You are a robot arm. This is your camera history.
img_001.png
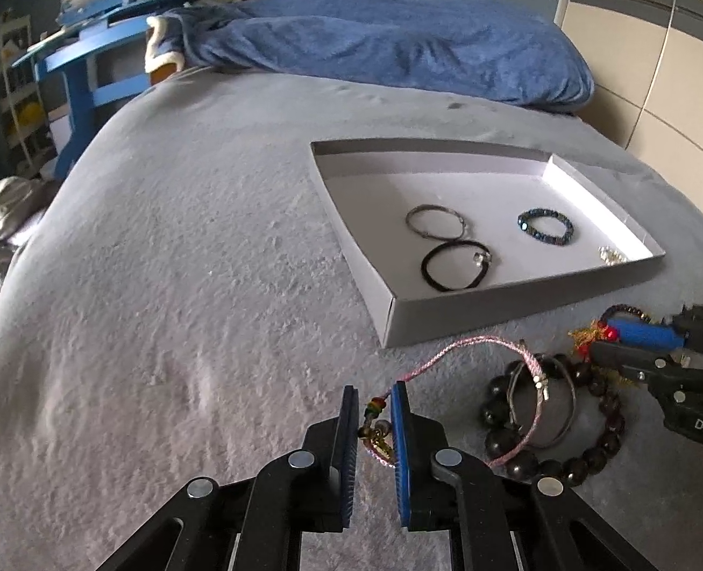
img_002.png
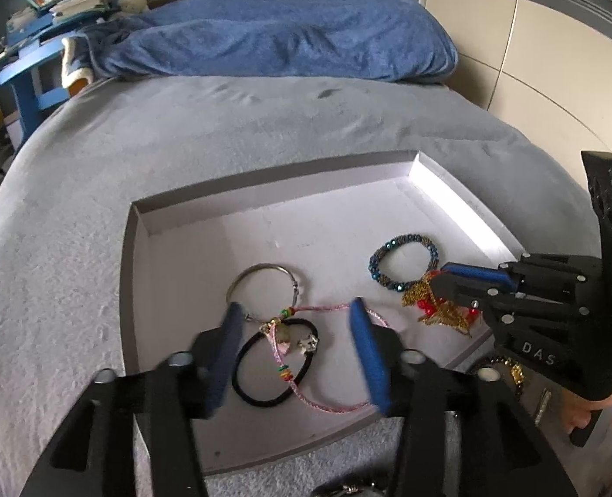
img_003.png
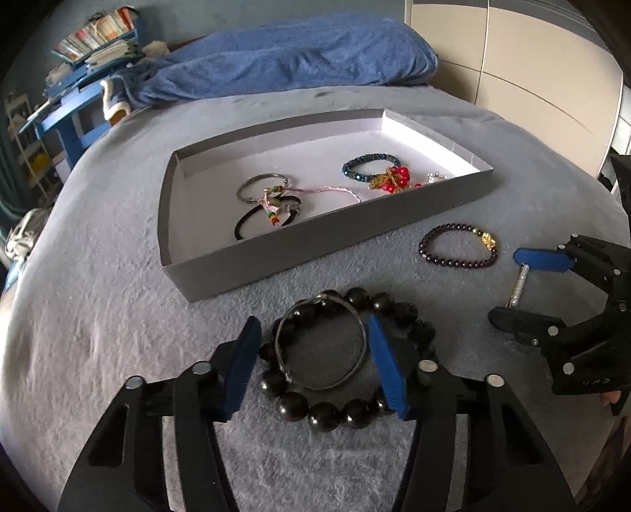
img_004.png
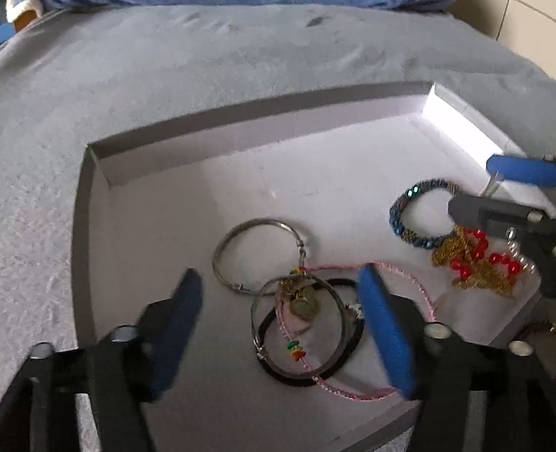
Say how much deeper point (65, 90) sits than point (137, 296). 13.2 cm
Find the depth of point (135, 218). 16.5 cm
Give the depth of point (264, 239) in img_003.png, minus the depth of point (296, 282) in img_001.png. -6.9 cm
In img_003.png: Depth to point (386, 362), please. 8.4 cm
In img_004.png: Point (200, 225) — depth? 16.6 cm
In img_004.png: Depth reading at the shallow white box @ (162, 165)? 18.6 cm
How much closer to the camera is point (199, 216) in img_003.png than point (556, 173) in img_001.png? 13.6 cm
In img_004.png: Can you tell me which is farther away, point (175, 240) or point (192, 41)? Point (192, 41)
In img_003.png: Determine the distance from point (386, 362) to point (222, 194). 19.7 cm
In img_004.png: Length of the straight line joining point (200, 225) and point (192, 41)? 32.7 cm
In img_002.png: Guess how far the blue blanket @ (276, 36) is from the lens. 62.4 cm
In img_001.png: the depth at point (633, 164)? 57.5 cm
